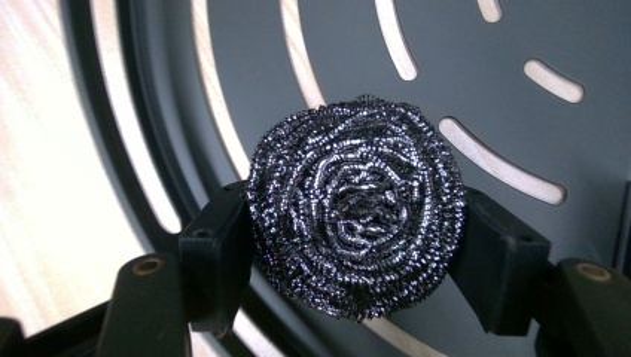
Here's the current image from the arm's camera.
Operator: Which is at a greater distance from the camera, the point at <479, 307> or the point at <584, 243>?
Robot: point at <584, 243>
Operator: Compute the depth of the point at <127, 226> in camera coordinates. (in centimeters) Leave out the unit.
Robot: 14.6
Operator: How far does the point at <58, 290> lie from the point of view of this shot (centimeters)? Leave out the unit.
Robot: 15.0
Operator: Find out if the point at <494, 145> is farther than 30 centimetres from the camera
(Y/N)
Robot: N.
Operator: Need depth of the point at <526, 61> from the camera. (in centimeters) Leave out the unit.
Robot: 13.0
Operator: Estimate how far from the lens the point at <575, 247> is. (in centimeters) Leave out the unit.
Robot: 12.8
